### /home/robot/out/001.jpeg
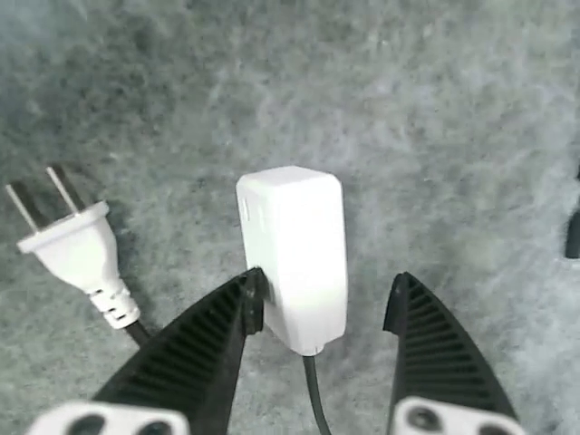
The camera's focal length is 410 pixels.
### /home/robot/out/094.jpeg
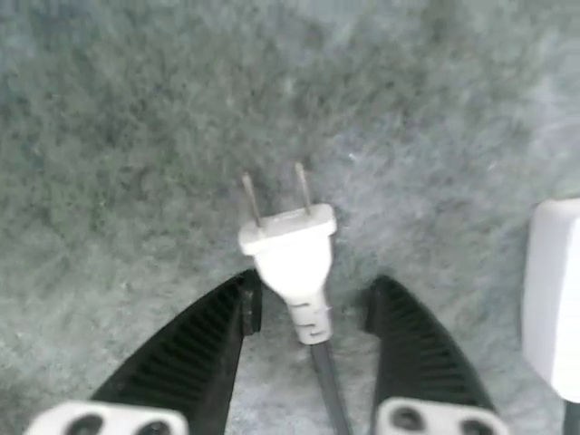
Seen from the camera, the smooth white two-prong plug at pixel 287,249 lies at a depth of 11 cm.
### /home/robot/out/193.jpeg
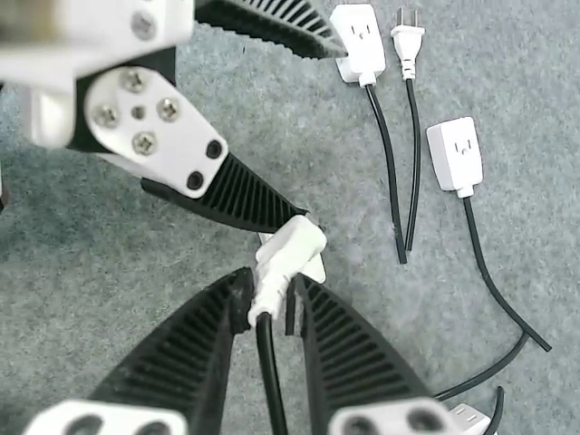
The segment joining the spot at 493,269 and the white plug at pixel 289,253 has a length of 22 cm.
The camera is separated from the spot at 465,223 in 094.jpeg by 12 cm.
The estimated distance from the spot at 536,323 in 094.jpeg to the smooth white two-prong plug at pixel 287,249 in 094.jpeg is 8 cm.
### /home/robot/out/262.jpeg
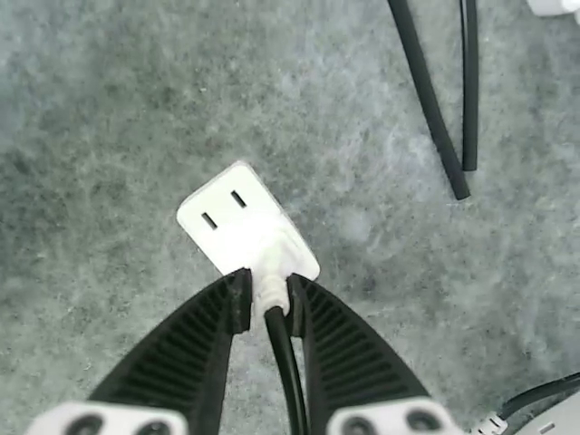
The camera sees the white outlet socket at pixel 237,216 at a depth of 14 cm.
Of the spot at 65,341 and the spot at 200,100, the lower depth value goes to the spot at 200,100.
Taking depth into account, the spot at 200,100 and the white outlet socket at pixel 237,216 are 4 cm apart.
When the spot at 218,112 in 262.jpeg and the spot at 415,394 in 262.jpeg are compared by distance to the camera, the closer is the spot at 415,394 in 262.jpeg.
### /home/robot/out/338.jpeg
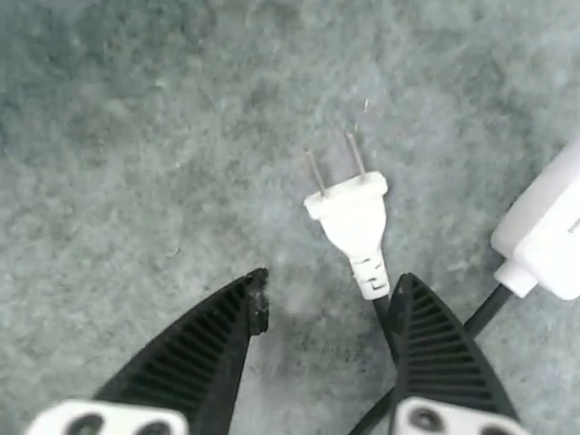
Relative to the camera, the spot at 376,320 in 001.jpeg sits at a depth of 15 cm.
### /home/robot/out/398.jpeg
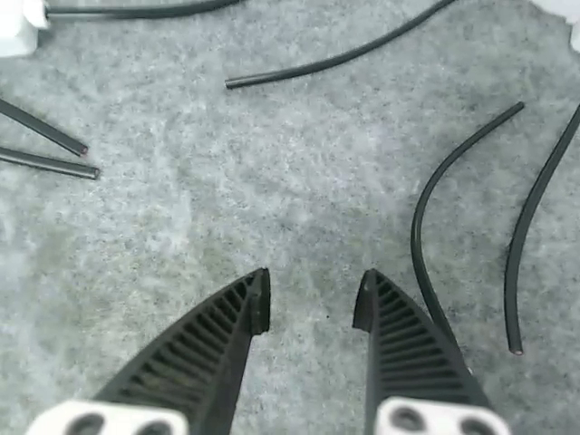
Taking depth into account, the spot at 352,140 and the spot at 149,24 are 10 cm apart.
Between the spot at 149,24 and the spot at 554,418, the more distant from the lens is the spot at 149,24.
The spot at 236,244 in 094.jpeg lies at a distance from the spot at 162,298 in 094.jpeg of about 3 cm.
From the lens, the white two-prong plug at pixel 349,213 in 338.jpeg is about 13 cm away.
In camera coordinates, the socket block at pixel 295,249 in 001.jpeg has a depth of 11 cm.
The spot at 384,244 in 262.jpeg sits 15 cm from the camera.
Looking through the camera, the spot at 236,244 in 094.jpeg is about 12 cm away.
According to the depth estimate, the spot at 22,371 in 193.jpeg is 22 cm from the camera.
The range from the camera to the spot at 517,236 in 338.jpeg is 12 cm.
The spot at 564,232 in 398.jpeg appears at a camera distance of 17 cm.
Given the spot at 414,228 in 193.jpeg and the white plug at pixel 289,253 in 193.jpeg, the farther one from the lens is the spot at 414,228 in 193.jpeg.
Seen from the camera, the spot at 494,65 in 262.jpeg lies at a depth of 13 cm.
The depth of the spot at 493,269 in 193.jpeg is 31 cm.
